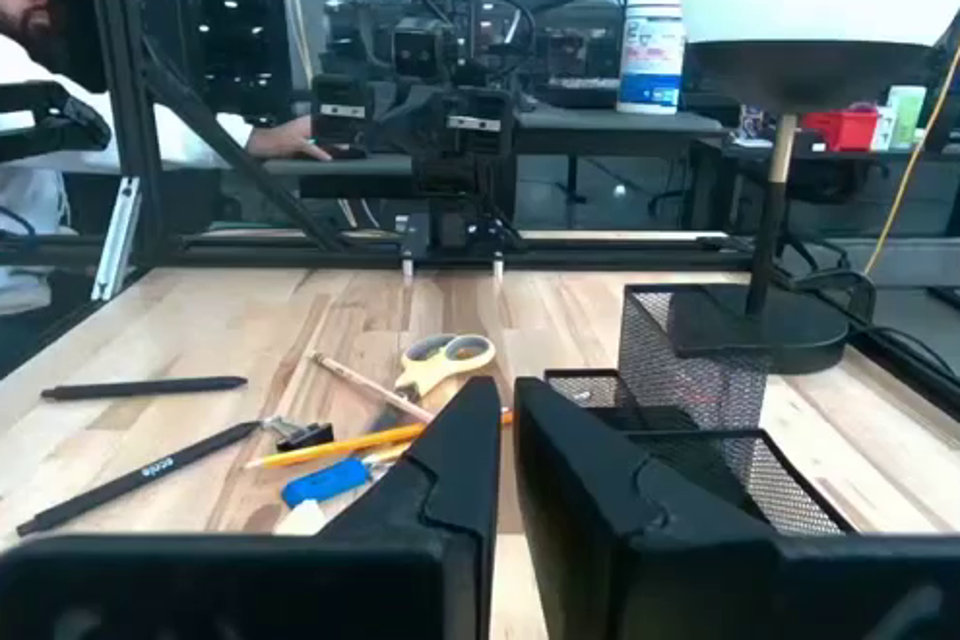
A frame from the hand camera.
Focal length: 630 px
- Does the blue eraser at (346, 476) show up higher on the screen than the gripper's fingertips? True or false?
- False.
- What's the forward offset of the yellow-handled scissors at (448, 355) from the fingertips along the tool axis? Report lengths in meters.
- Roughly 0.382 meters.
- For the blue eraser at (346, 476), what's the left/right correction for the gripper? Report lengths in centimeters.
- Around 7.5 centimeters left.
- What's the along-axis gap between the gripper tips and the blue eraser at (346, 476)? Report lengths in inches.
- Something like 8.5 inches.
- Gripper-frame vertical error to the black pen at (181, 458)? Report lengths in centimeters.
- The TCP, moving up or down in the gripper's own frame to center on the black pen at (181, 458), needs to go 17.3 centimeters down.
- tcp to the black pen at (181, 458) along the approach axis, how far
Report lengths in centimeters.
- That'd be 22.7 centimeters.
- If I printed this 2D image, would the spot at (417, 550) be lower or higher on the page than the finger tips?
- The spot at (417, 550) is lower in the 2D image.
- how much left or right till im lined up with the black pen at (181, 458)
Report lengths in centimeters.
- Roughly 17.7 centimeters left for the black pen at (181, 458).
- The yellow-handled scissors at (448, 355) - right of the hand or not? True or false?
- false
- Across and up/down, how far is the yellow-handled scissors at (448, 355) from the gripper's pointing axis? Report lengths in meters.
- In gripper coordinates, pointing the fingers straight at the yellow-handled scissors at (448, 355) calls for a shift of 0.016 meters left and 0.179 meters down.
